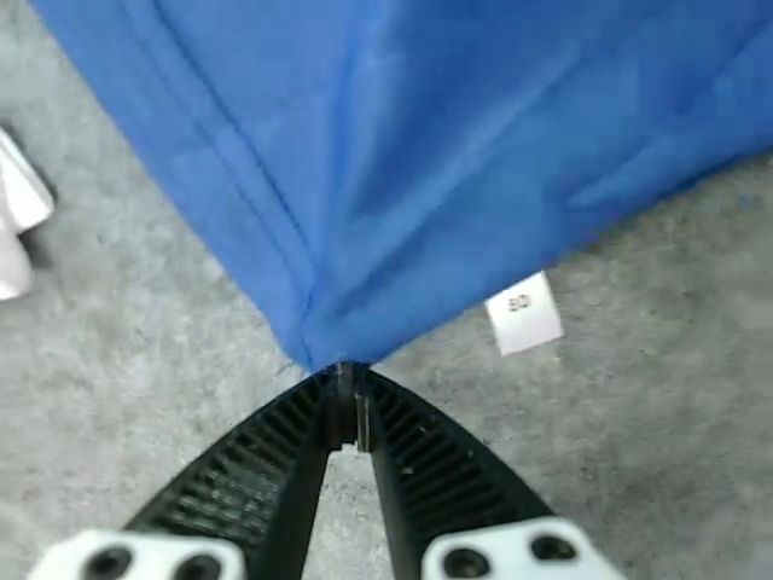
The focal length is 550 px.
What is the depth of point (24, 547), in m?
0.182
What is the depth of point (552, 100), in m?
0.124
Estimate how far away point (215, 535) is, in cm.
7.9
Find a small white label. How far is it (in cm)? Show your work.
Position in the image: (524, 313)
Edge pixels: (492, 325), (555, 303)
Apparent span = sqrt((555 - 492)^2 + (325 - 303)^2) = 67 px
Real span ≈ 1.7 cm
Depth = focal length * real span / apparent span = 550 * 1.7 / 67 = 14.0 cm
